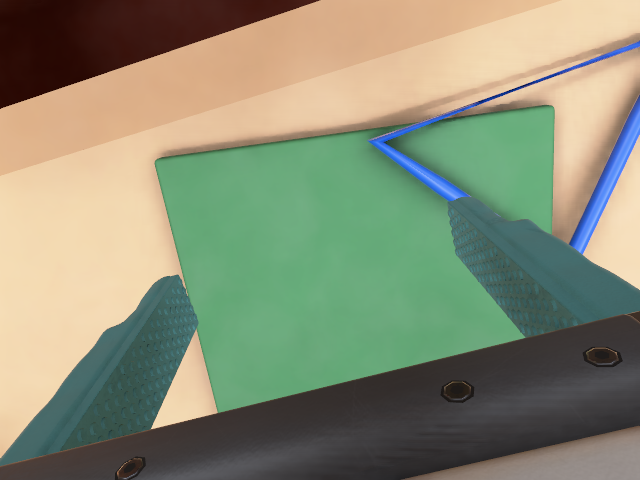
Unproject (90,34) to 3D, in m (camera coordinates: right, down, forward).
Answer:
(-0.506, -0.453, 1.000)

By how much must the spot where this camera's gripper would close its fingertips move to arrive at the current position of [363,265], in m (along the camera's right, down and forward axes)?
(0.030, 0.007, 0.121)

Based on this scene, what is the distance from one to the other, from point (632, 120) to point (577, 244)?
7.8 cm

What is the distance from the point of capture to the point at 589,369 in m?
0.062

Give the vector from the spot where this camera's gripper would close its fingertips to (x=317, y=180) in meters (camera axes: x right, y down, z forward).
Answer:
(-0.001, -0.048, 0.104)

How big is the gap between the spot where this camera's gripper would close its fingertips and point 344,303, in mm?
137

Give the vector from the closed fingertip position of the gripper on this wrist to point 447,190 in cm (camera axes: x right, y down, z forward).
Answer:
(7.8, -4.0, 8.9)

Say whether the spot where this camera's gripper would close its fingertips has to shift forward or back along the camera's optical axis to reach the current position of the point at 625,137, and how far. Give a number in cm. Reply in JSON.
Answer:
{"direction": "forward", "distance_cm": 8.2}

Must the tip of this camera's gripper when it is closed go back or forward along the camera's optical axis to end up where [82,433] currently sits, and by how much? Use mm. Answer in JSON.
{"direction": "back", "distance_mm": 81}

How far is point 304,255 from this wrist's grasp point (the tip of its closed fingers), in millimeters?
122

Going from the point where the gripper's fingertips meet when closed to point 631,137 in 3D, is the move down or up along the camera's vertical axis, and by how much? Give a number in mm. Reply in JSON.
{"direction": "up", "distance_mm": 70}

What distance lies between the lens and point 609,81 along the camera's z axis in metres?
0.271

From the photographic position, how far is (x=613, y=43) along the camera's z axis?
10.41 inches

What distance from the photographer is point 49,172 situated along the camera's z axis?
312mm

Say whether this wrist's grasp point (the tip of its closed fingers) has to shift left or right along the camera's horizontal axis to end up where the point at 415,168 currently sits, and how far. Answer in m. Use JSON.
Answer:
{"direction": "right", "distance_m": 0.058}

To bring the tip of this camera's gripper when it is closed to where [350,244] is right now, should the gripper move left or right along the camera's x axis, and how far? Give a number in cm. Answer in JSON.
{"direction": "right", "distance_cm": 2.1}

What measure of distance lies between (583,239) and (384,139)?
0.140 metres

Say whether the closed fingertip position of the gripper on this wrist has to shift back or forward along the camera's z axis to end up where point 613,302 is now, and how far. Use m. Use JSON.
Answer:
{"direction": "back", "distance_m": 0.095}

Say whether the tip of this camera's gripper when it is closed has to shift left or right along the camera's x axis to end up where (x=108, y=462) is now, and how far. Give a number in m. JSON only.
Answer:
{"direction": "left", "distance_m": 0.033}

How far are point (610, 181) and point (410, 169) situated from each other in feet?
0.397
